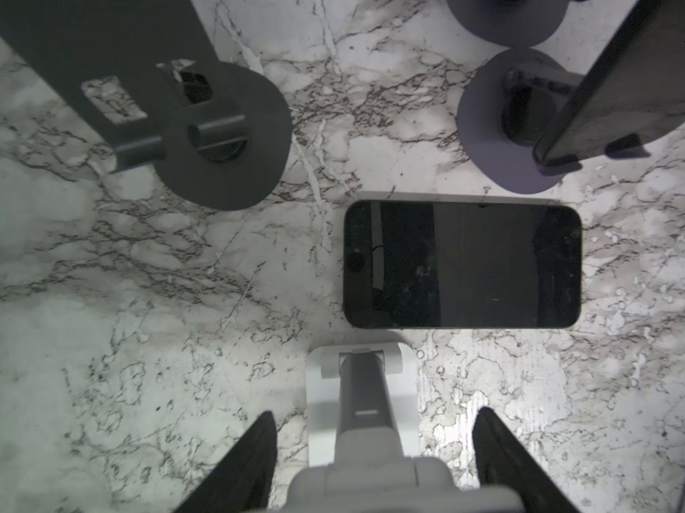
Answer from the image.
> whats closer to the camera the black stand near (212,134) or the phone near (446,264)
black stand
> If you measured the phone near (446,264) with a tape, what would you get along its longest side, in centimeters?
14.6
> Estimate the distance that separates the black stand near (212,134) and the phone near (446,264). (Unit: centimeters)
13.6
